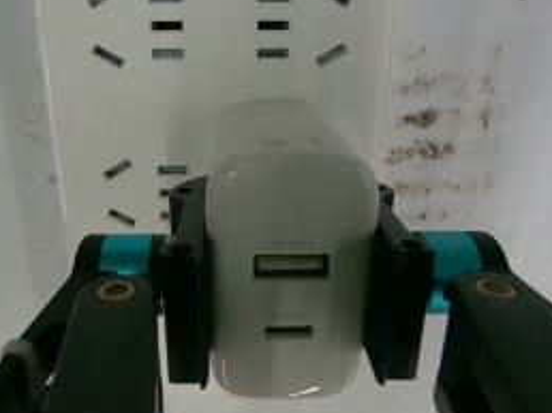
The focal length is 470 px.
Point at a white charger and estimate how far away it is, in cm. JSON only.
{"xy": [294, 202], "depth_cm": 8.0}
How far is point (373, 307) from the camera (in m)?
0.085
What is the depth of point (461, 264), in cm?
8.3
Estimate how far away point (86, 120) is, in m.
0.116
